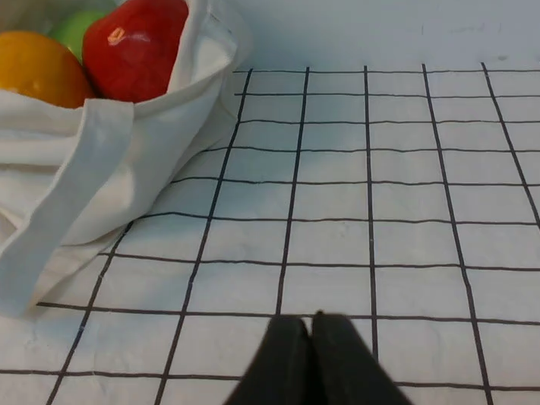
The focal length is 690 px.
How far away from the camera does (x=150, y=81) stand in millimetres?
430

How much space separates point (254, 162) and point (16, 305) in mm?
184

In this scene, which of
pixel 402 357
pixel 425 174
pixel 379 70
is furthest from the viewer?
pixel 379 70

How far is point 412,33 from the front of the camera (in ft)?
1.805

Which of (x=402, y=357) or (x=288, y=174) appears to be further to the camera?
(x=288, y=174)

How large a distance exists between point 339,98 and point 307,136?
0.061 meters

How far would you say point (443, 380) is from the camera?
298 millimetres

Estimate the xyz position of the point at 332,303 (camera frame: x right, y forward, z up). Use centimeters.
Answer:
(3.1, 34.1, -5.0)

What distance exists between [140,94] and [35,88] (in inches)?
2.62

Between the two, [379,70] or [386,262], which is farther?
[379,70]

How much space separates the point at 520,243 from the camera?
1.214ft

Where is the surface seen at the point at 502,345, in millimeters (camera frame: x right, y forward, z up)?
(105, 313, -64)

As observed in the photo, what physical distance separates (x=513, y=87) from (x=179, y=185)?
0.268 meters

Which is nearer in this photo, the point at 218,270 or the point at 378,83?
the point at 218,270

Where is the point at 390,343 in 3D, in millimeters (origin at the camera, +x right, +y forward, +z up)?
(55, 315, -64)

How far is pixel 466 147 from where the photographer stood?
1.477 feet

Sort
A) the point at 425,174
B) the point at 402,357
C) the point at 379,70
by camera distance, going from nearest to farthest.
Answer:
the point at 402,357 < the point at 425,174 < the point at 379,70

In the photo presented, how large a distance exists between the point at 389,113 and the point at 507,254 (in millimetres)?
163

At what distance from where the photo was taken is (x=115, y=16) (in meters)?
0.435

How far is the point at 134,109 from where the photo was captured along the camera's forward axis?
0.340 m

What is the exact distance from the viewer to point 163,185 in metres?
0.388

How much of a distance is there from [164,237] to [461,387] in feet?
0.582

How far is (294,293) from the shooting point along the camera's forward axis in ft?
1.145
